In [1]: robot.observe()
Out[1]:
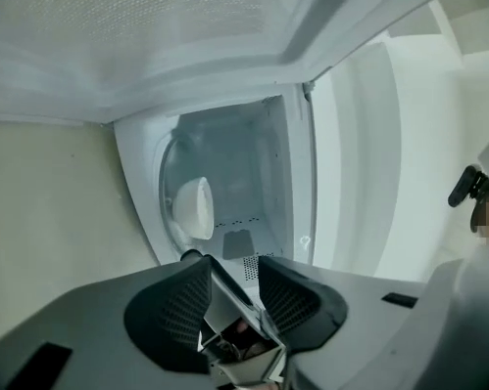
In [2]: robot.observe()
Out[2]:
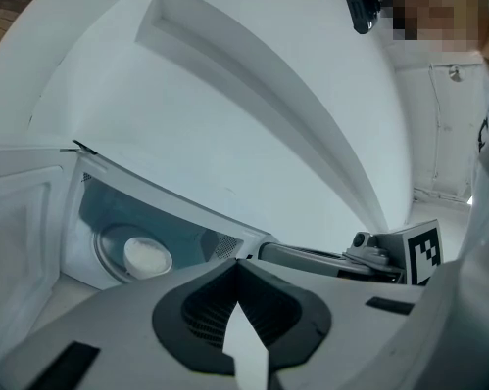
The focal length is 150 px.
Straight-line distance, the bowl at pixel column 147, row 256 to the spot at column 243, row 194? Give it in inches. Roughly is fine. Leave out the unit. 15
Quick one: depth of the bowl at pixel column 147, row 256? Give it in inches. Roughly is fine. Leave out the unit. 10
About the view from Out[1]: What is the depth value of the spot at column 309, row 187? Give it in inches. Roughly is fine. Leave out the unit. 7
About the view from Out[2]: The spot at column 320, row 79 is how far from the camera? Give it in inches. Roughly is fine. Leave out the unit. 16
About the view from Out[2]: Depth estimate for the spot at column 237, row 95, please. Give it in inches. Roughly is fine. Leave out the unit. 18
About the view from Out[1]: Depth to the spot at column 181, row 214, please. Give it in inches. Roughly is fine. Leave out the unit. 7
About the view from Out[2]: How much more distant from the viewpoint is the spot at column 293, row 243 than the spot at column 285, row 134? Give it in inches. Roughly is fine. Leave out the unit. 8
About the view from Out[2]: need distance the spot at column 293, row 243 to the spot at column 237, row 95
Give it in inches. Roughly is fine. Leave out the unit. 30
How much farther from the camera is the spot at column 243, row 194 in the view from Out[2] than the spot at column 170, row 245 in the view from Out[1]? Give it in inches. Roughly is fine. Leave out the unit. 15
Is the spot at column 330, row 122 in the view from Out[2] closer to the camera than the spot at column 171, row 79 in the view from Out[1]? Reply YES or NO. NO
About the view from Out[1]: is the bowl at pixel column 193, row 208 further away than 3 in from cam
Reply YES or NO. YES
